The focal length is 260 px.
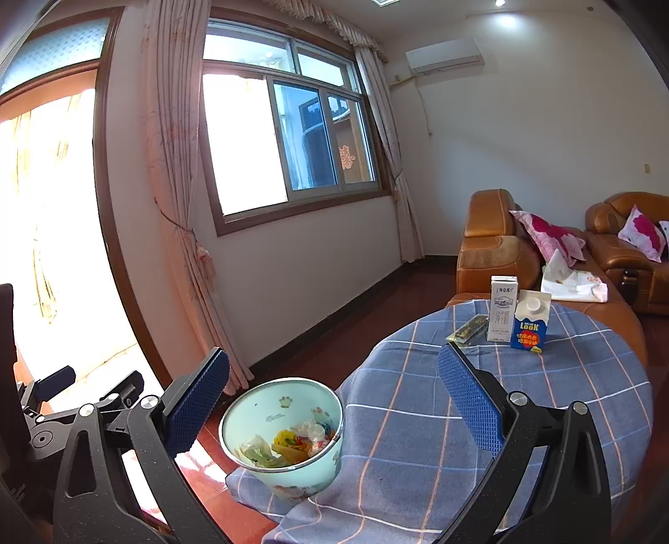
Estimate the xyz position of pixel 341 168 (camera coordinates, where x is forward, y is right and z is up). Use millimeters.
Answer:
(2040, 91, 891)

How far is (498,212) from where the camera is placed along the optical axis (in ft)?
4.126

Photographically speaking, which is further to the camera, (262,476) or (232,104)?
(232,104)

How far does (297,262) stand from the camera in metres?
1.638

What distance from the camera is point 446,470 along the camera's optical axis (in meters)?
0.222

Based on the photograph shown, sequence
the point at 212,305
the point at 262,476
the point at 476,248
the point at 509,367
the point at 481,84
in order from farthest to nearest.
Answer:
1. the point at 481,84
2. the point at 476,248
3. the point at 212,305
4. the point at 509,367
5. the point at 262,476

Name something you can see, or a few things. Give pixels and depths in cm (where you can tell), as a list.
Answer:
- flat wrapper [468,329]: 48.3 cm
- blue checked cloth [544,402]

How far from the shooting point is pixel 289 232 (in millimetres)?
1581

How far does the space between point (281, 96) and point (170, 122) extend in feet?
3.271

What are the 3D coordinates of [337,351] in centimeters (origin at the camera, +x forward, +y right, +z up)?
(162.1, 4.3, -49.7)

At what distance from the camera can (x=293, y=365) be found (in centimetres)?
153.6

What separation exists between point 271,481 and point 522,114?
303.7 cm

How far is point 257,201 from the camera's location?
57.82 inches

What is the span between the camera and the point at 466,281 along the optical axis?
3.818 ft

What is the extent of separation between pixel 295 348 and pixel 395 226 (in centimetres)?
163.9

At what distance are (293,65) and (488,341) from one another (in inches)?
87.12

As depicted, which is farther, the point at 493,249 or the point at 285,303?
the point at 285,303

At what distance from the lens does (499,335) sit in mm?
434
